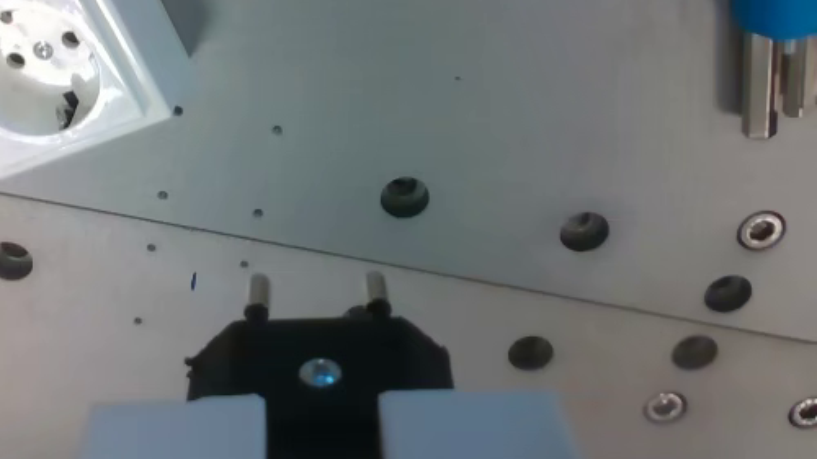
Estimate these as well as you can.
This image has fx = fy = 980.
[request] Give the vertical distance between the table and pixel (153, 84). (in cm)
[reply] Roughly 4.9 cm
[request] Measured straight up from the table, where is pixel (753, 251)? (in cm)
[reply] Roughly 0.0 cm
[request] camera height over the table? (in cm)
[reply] Roughly 31.7 cm
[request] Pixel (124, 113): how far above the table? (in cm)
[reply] Roughly 5.3 cm
